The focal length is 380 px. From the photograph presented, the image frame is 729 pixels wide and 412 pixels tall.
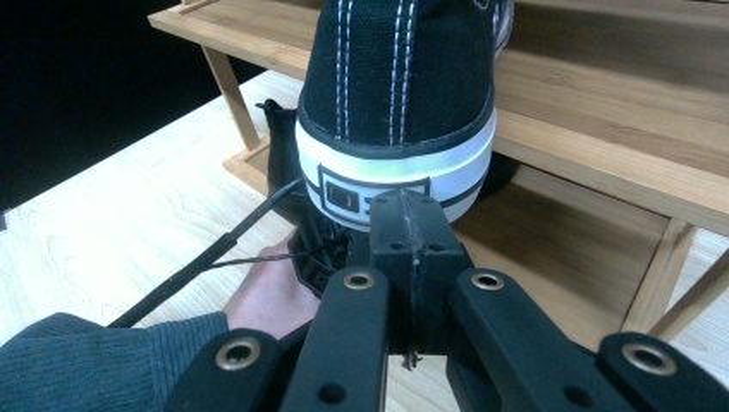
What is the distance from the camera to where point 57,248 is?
16.49 inches

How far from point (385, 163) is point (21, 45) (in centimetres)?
66.7

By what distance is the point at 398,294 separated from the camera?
0.267 feet

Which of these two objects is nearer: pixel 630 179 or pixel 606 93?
pixel 630 179

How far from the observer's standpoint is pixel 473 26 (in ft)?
0.42

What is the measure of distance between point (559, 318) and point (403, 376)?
0.13 meters

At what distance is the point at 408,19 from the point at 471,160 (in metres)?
0.06

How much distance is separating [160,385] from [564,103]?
271mm

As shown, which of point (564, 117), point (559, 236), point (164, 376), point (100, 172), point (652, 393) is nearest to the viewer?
point (652, 393)

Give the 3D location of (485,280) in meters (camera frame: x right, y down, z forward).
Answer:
(0.024, 0.015, 0.075)

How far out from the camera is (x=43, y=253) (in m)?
0.41

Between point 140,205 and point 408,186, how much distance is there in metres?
0.43

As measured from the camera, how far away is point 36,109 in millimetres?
550

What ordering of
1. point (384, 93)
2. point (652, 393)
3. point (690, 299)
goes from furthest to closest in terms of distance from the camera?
point (690, 299) > point (384, 93) > point (652, 393)

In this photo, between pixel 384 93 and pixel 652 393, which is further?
pixel 384 93

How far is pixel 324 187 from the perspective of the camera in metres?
0.15

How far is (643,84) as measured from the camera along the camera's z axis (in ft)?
0.61

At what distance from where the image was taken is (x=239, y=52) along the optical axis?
27.4 centimetres

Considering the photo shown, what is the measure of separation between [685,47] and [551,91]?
88 millimetres

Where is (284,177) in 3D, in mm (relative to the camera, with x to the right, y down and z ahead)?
(-74, -26, 348)

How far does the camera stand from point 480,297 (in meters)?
0.07

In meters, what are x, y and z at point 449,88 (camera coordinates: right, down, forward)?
(0.030, -0.041, 0.131)
